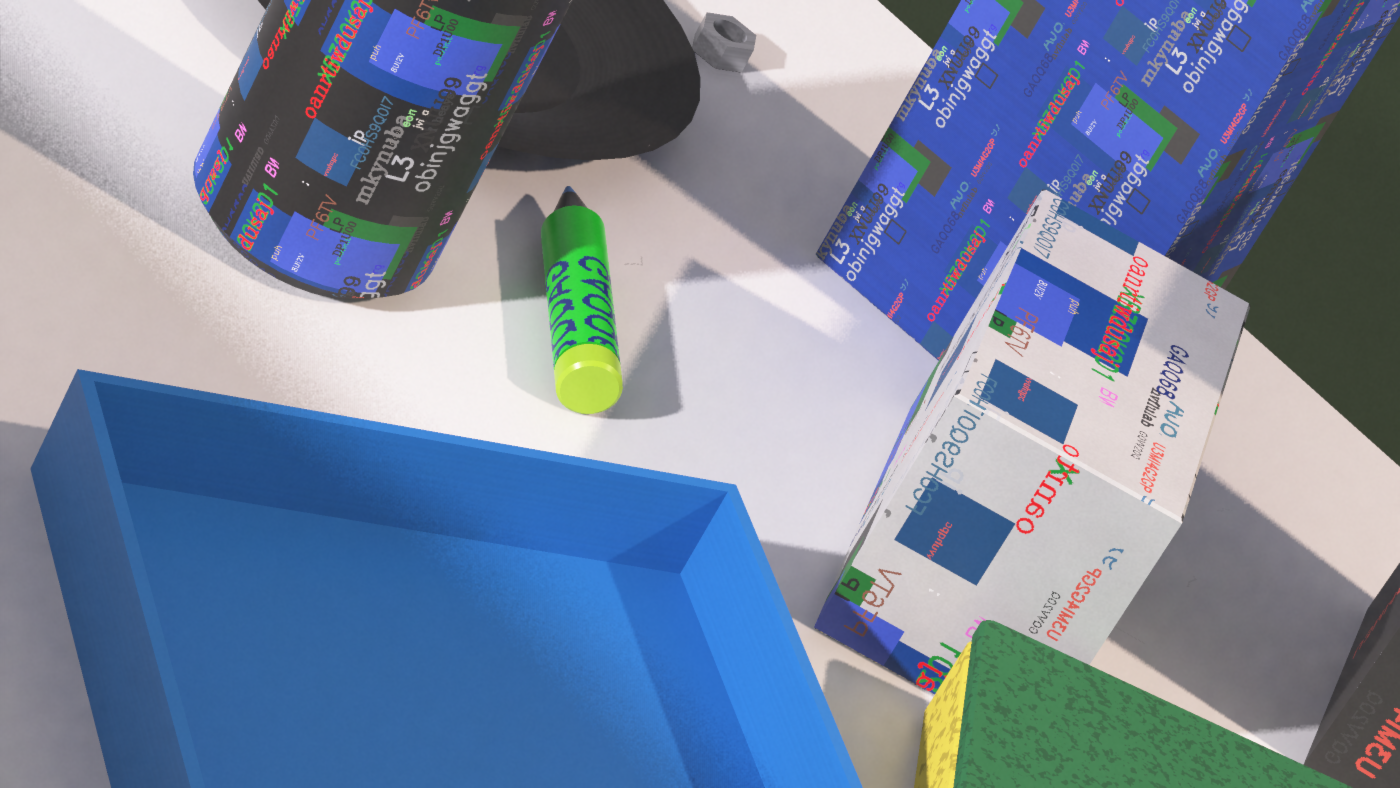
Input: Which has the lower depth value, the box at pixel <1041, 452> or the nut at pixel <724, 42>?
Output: The box.
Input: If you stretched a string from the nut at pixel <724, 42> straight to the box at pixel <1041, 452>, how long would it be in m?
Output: 0.27 m.
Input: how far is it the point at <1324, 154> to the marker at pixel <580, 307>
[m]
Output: 2.12 m.
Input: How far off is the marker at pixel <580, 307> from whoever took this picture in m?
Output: 1.15 m.
